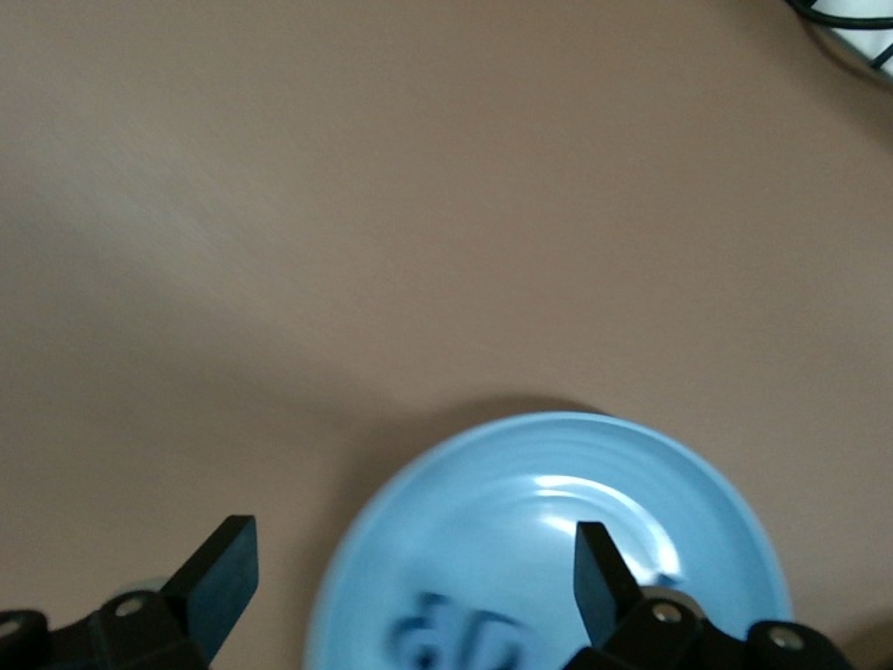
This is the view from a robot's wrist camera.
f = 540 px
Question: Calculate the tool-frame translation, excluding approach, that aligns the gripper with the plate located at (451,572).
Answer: 1.0 cm to the right and 4.4 cm down

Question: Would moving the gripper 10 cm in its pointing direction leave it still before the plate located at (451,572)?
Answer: No

